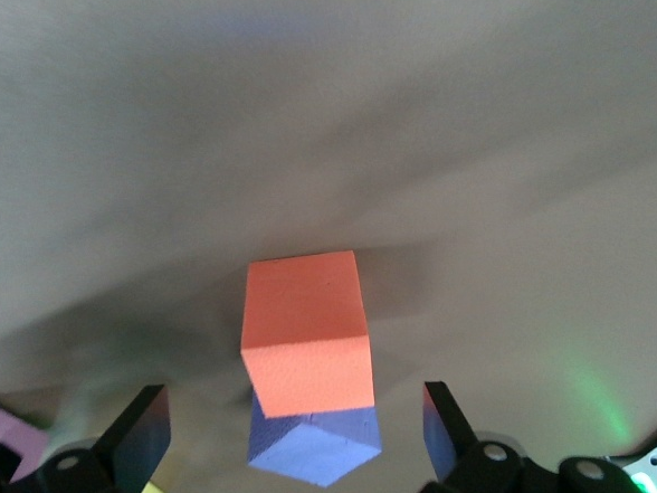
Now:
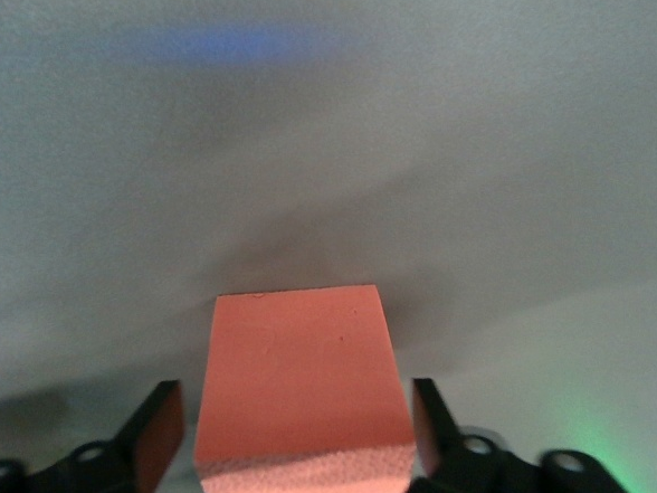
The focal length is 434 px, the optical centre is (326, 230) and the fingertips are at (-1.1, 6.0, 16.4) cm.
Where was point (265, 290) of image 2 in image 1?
[281, 256]
